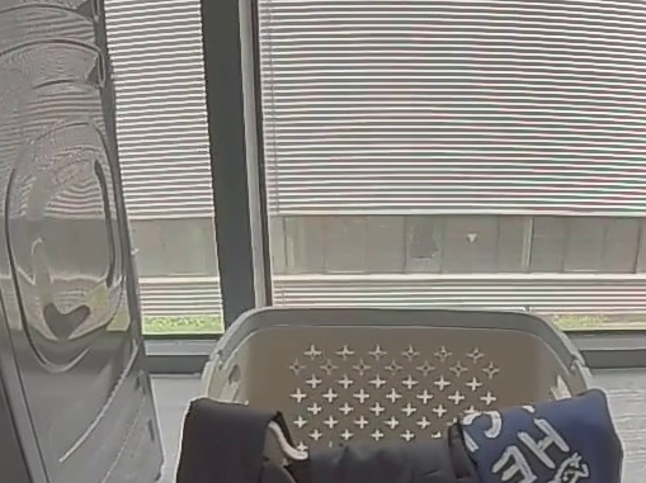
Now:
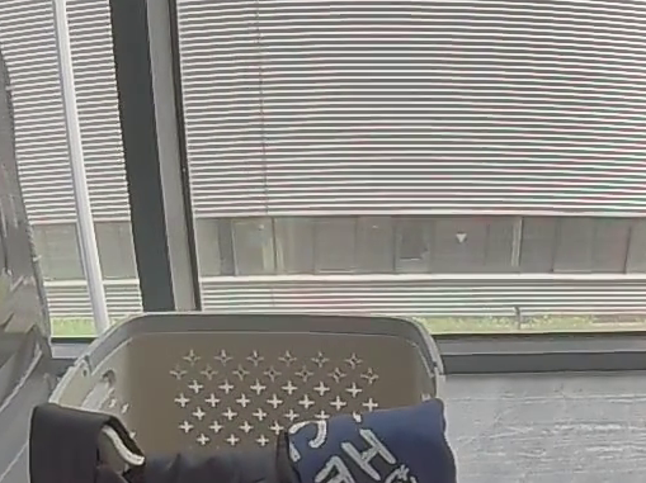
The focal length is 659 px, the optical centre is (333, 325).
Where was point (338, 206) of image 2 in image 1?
[414, 203]
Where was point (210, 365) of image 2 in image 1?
[330, 360]
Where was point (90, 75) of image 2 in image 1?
[168, 68]
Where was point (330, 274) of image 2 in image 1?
[403, 271]
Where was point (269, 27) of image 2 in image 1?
[351, 24]
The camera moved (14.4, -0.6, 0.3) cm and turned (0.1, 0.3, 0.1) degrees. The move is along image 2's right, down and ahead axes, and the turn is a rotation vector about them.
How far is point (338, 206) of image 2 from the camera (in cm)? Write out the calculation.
In image 1: (414, 203)
Lens distortion: small
Corrected for the turn = (414, 203) rotated by (-0.1, -0.3, -0.1) degrees = (410, 204)
Disparity in x = 410 - 338 = 72 px
Pixels from centre = 410 - 333 = 77 px
Depth = (focal length * move right - pixels from centre * move ahead) / disparity = (659 * 14.4 - 77 * 0.3) / 72 = (9489.6 - 23.1) / 72 = 9466.5 / 72 = 131.5 cm
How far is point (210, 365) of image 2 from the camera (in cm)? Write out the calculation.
In image 1: (330, 360)
Lens distortion: small
Corrected for the turn = (330, 360) rotated by (-0.1, -0.3, -0.1) degrees = (327, 361)
Disparity in x = 327 - 210 = 117 px
Pixels from centre = 327 - 333 = -6 px
Depth = (focal length * move right - pixels from centre * move ahead) / disparity = (659 * 14.4 - (-6) * 0.3) / 117 = (9489.6 - (-1.8)) / 117 = 9491.4 / 117 = 81.1 cm
